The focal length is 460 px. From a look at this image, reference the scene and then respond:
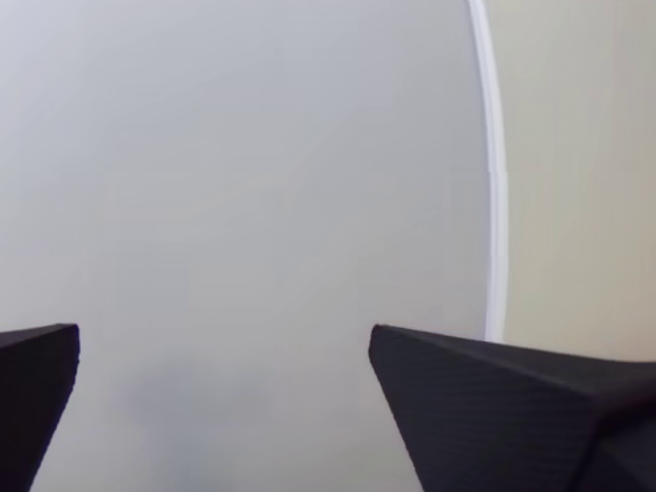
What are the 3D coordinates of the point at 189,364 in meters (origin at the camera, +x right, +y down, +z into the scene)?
(-0.161, 0.144, 0.513)

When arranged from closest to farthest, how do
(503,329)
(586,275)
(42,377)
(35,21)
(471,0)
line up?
(42,377), (35,21), (471,0), (503,329), (586,275)

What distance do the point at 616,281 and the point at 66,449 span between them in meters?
1.036

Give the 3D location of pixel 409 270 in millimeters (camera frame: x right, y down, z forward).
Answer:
(113, 34, 621)

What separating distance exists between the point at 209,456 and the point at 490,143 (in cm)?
59.4

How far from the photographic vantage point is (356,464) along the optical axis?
25.17 inches

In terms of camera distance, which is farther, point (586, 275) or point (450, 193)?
point (586, 275)

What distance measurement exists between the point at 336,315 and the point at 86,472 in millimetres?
391

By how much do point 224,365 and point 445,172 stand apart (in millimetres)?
393

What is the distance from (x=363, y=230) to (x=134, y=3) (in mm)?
390

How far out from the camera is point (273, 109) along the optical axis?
0.508 meters

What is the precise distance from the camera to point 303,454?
23.52 inches

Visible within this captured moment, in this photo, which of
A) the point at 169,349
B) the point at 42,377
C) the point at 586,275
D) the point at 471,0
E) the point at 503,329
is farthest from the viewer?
the point at 586,275

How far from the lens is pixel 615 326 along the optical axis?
0.871 metres

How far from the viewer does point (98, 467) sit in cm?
48.2

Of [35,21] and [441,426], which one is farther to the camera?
[35,21]

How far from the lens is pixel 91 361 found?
1.522 feet

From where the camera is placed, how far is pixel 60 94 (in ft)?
1.338

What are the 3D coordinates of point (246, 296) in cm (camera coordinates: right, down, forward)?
(-9.5, 6.1, 53.0)

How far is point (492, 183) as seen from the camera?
66.0 cm

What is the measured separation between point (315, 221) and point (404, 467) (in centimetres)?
43.8

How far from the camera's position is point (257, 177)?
514 millimetres

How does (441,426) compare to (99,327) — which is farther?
(99,327)
